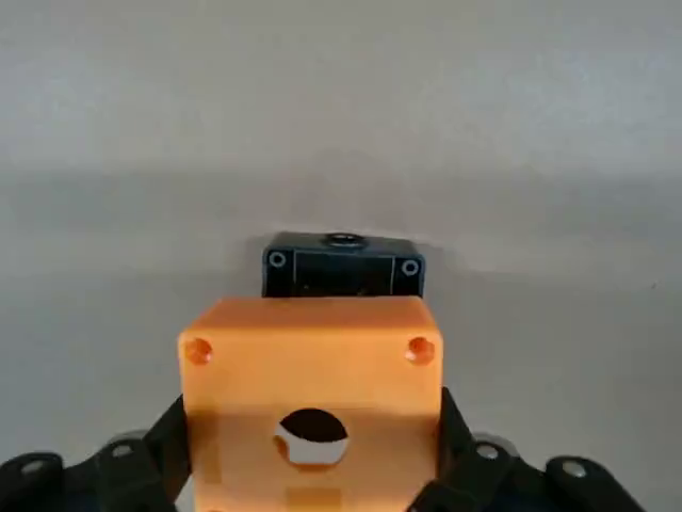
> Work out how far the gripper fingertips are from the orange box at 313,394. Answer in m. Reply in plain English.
The distance from the fingertips to the orange box at 313,394 is 0.039 m.
